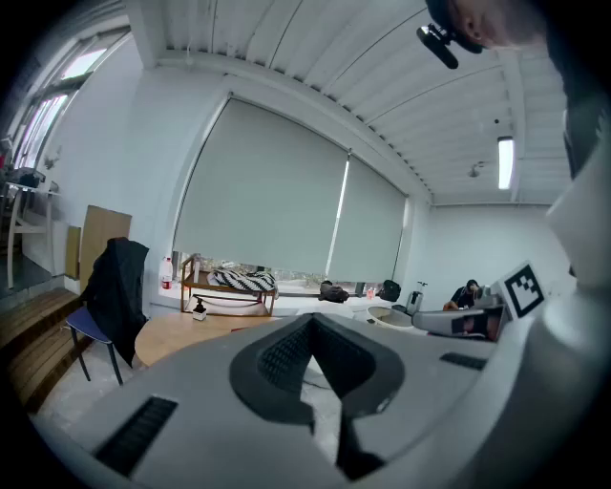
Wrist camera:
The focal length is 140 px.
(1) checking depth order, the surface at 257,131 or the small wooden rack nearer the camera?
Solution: small wooden rack
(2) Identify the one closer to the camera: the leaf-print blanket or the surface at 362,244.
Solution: Not found
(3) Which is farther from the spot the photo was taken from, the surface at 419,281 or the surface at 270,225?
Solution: surface at 419,281
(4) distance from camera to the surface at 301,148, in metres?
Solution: 1.56
